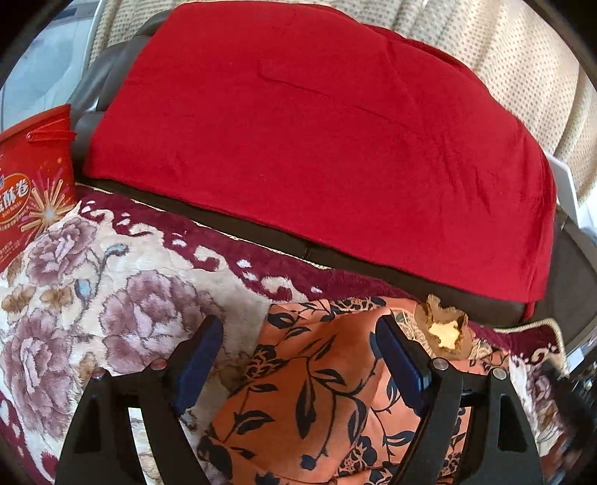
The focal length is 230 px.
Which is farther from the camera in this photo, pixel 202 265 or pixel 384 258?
pixel 384 258

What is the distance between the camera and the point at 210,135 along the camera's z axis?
31.2 cm

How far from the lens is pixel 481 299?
37.7 centimetres

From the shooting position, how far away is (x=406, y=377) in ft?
0.276

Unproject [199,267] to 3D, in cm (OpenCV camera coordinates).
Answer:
(-11.1, 1.1, 24.6)

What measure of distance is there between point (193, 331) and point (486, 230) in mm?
528

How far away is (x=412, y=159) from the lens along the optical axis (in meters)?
0.335

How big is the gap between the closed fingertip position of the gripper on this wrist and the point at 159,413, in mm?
93

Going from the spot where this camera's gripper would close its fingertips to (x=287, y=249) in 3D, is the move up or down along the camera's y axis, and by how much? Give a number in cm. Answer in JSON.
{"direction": "up", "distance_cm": 4.7}

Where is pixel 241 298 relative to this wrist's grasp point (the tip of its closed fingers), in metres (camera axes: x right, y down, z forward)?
(-0.059, 0.009, 0.107)

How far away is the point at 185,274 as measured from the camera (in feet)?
0.749

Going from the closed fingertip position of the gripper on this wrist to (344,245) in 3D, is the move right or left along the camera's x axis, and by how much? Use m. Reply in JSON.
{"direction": "right", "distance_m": 0.074}

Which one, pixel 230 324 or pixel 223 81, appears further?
pixel 223 81

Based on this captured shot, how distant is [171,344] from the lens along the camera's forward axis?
0.569 ft

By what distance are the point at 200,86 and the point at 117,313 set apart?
15.20 inches

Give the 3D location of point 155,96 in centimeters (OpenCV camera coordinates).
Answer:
(-27.0, -30.6, 29.4)

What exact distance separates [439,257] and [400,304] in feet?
0.493

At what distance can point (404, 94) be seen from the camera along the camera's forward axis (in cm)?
32.0

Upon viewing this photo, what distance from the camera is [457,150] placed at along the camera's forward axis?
1.093ft

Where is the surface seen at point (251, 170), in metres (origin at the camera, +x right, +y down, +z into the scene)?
(-0.069, -0.131, 0.326)

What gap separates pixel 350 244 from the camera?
1.151 ft

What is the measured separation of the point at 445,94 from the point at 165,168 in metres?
0.560

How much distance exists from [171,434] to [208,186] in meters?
0.339

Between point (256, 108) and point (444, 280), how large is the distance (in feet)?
1.470

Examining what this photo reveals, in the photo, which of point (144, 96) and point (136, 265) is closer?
point (136, 265)
